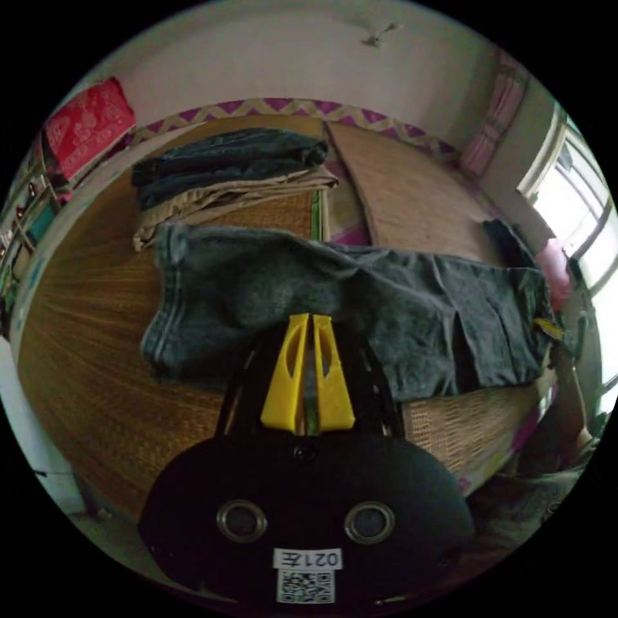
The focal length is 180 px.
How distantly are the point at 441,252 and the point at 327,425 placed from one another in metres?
0.426

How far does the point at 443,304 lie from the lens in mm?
253

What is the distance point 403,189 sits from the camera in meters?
0.445

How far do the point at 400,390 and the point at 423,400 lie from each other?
0.147ft

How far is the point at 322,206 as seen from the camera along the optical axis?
0.314 meters

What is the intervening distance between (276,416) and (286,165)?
0.386 meters

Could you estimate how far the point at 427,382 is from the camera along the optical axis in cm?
19.9

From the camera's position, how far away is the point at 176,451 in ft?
0.405

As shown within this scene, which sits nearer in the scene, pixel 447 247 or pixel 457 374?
pixel 457 374

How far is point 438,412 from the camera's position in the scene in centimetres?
19.1

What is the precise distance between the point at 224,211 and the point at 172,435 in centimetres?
33.0

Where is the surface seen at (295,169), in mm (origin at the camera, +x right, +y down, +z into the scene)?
(-36, -281, 285)

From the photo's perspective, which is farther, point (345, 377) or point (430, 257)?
point (430, 257)

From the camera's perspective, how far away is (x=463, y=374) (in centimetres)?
21.1

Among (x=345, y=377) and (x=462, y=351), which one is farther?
(x=462, y=351)

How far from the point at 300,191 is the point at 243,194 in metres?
0.111

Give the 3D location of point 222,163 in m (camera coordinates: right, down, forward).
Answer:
(-0.161, -0.266, 0.229)

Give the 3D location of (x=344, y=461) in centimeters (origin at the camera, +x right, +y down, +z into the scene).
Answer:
(0.9, 4.4, 4.4)

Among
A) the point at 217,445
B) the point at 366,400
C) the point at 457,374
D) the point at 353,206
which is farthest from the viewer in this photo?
the point at 353,206

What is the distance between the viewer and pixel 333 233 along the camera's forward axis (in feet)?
1.006

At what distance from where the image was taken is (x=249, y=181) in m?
0.259

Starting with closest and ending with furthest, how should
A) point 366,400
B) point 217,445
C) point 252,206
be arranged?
point 217,445, point 366,400, point 252,206

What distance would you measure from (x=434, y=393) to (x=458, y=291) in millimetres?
206
